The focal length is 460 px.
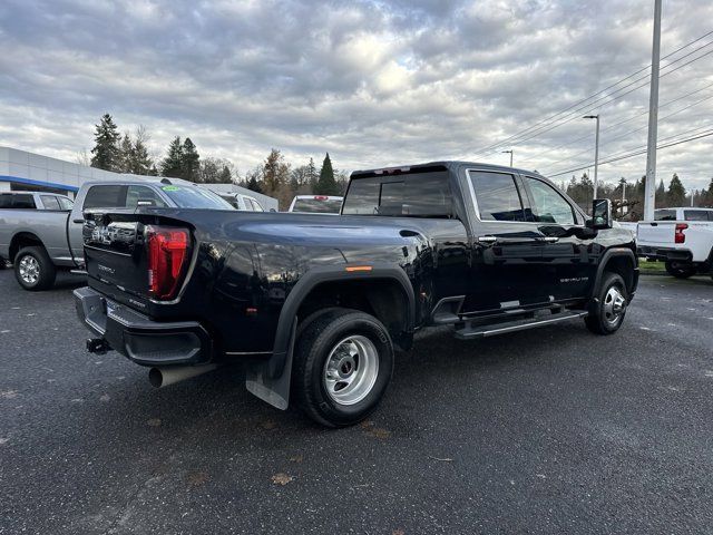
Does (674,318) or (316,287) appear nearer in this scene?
(316,287)

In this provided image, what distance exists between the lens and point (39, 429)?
10.6 ft

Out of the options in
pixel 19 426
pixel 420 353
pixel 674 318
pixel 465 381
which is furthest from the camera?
pixel 674 318

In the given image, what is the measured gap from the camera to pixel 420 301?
383 cm

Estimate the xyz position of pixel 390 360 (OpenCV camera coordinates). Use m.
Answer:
(0.26, 0.70, 3.50)

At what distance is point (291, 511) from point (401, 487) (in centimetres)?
64

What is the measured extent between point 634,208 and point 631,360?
61.0 metres

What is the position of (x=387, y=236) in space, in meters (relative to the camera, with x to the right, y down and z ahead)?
(0.24, -0.24, 3.56)

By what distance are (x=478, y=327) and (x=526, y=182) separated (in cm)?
176

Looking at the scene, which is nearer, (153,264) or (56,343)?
(153,264)

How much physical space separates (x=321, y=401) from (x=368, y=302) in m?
0.97

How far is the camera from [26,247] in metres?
8.44

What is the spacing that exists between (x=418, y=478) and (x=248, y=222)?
1856 mm

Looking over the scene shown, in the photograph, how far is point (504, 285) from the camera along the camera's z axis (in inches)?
180

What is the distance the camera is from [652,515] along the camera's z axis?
7.99ft

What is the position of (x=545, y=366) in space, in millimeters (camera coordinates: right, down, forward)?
(1970, 1029, 4836)

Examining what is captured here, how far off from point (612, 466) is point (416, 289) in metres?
1.77

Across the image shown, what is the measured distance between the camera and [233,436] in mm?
3197

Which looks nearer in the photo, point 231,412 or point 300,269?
point 300,269

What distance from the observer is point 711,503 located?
2549mm

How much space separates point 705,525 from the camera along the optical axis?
2.36 meters

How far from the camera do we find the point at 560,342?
226 inches

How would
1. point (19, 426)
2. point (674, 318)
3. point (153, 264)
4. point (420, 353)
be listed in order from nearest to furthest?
point (153, 264) → point (19, 426) → point (420, 353) → point (674, 318)
